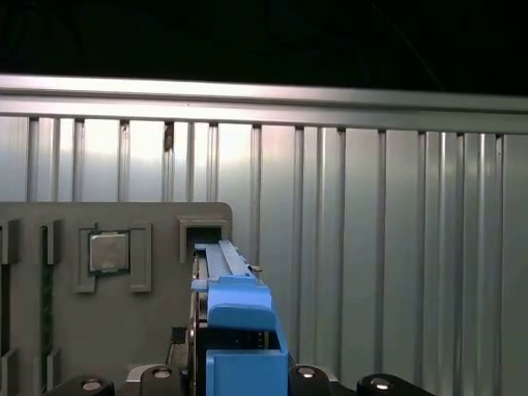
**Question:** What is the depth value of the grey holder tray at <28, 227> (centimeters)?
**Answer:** 34.8 centimeters

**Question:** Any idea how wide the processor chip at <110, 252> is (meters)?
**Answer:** 0.033 meters

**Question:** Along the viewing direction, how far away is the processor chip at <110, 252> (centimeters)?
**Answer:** 34.7 centimeters

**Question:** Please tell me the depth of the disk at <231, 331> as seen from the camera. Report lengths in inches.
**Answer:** 4.6 inches

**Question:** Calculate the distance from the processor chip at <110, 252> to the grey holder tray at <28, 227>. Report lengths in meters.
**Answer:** 0.073 meters

